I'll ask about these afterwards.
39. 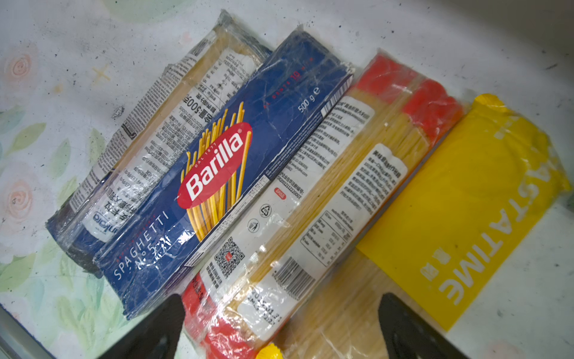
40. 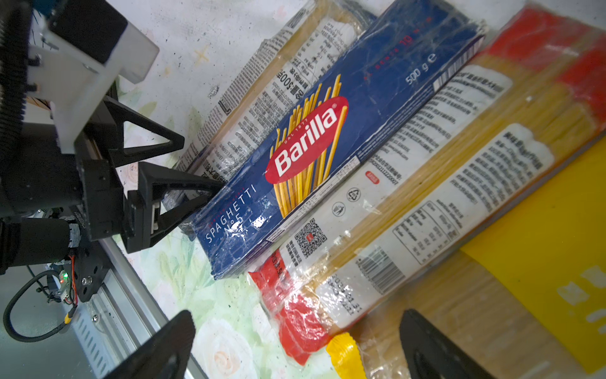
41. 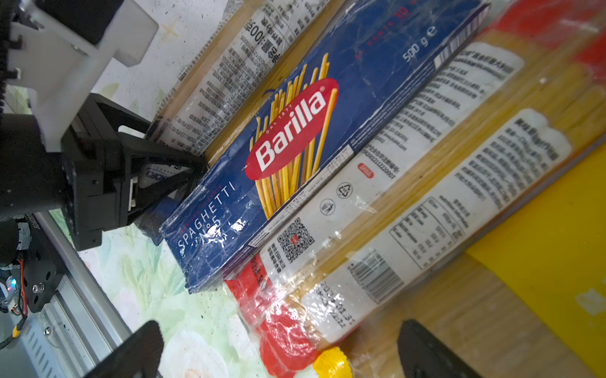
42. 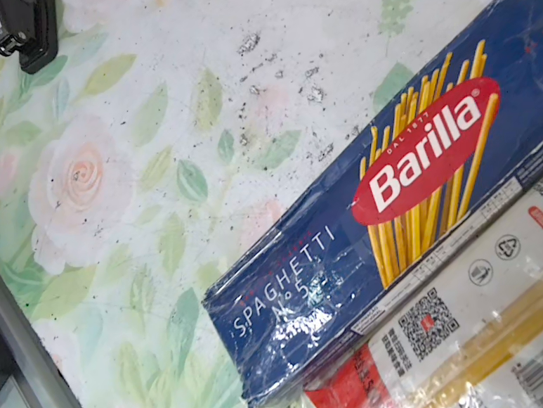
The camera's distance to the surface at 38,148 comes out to 0.44 m.
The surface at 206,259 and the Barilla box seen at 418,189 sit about 0.16 m from each other.
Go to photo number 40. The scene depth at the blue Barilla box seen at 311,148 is 0.16 m.
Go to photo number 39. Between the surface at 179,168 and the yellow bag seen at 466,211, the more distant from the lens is the surface at 179,168.
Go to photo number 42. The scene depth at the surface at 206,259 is 0.31 m.
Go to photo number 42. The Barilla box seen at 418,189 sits 0.20 m from the camera.
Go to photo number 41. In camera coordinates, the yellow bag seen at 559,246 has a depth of 0.13 m.
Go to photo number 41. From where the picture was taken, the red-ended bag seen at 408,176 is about 0.15 m away.
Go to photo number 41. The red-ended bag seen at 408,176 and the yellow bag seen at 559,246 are 0.07 m apart.
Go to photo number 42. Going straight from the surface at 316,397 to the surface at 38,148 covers 0.32 m.
